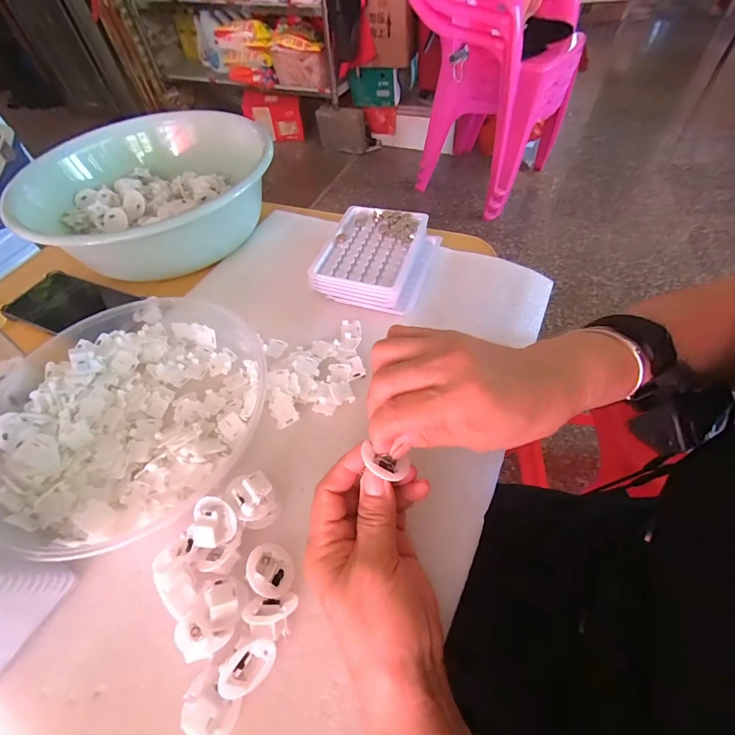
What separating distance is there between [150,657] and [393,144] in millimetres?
2488

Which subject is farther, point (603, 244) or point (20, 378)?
point (603, 244)

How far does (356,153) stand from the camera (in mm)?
2167

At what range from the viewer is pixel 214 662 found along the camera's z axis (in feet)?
0.737

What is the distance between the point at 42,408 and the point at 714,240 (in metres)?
2.186

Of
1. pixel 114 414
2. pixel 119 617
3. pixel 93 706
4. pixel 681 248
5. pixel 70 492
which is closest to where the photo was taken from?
pixel 93 706

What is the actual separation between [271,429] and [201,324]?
0.137m

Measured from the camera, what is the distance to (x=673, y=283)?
1.398 m

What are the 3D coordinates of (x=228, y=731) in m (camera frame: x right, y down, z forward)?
(-0.076, 0.200, 0.206)

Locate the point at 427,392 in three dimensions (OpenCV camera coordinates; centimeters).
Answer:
(3.2, 1.3, 19.9)

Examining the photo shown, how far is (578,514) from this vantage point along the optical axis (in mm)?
341

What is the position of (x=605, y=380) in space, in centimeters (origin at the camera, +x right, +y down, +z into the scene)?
(14.7, 0.8, 23.1)

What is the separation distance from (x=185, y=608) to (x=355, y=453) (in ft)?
0.458

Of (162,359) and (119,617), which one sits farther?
(162,359)

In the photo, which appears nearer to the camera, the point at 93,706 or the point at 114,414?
the point at 93,706

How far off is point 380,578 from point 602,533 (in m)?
0.241

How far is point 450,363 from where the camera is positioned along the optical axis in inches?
7.93

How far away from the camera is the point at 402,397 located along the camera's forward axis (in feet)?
0.677

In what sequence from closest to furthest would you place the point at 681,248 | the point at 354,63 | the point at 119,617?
the point at 119,617 < the point at 681,248 < the point at 354,63

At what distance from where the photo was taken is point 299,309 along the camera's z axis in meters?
0.433

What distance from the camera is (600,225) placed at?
1615mm

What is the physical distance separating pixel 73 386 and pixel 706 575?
548mm

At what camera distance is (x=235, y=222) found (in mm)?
476
